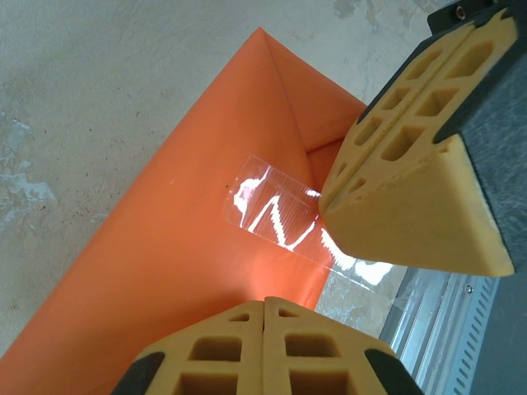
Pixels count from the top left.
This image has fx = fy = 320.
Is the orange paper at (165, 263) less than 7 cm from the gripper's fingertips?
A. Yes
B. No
A.
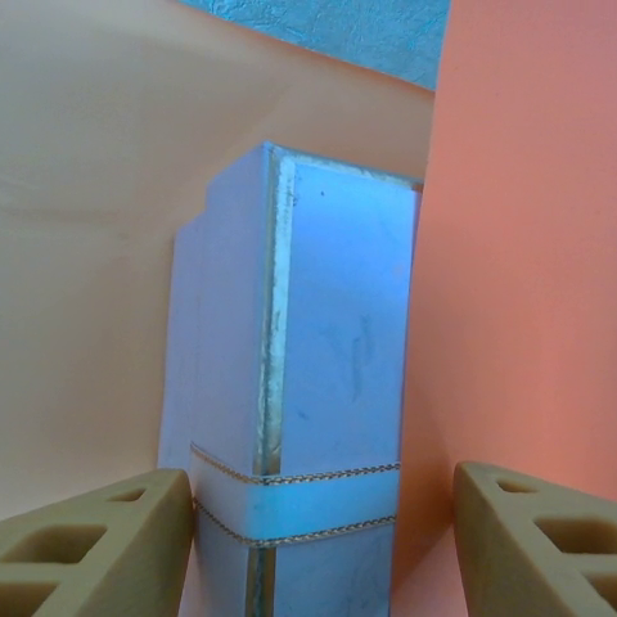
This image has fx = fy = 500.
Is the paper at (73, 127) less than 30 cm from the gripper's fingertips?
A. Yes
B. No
A.
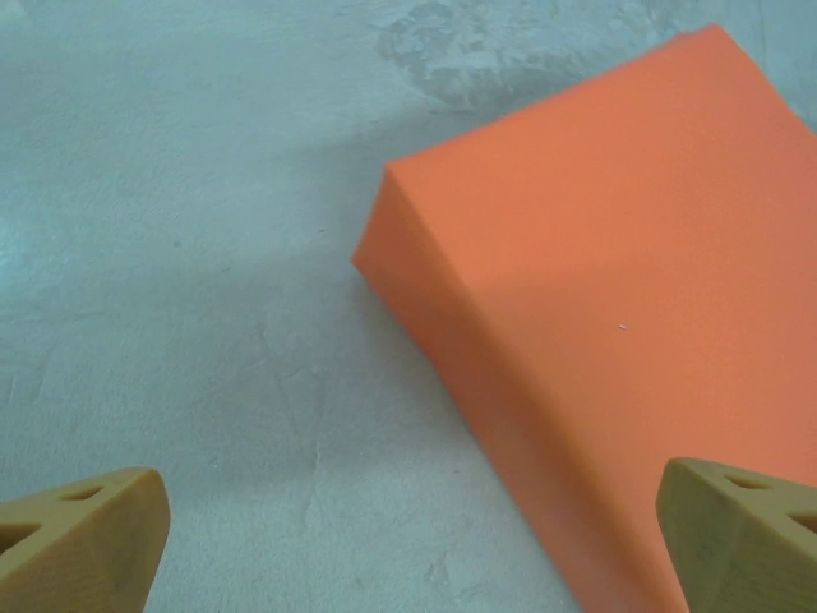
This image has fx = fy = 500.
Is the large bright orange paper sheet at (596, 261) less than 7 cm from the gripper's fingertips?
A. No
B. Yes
A.
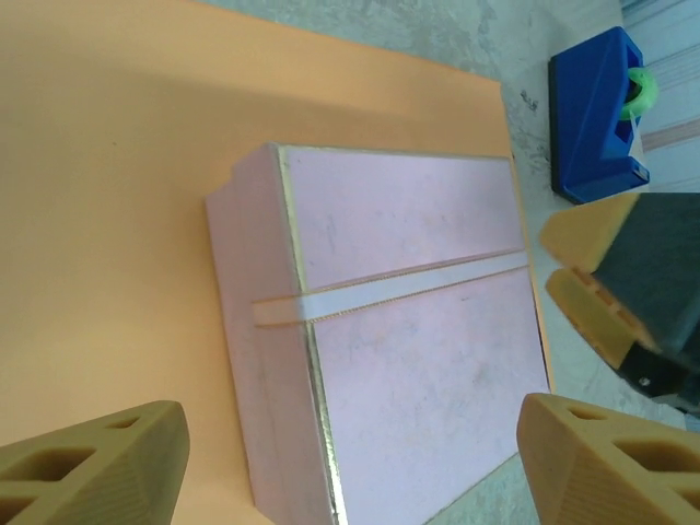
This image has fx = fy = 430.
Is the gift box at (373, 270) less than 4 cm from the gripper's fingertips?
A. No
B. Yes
A.
